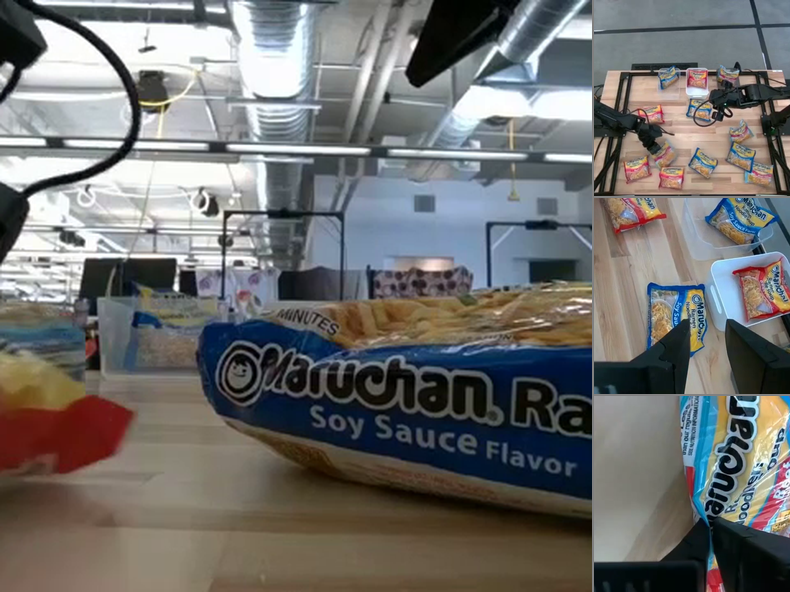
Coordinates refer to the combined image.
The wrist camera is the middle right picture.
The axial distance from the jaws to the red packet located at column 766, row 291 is 27.3 cm.
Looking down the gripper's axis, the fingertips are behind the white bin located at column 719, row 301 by 20.9 cm.
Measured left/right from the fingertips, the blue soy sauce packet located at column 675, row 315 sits 4.2 cm to the left.
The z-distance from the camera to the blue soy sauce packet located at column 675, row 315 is 33.7 cm.
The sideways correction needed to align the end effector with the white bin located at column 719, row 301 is 4.2 cm to the right.
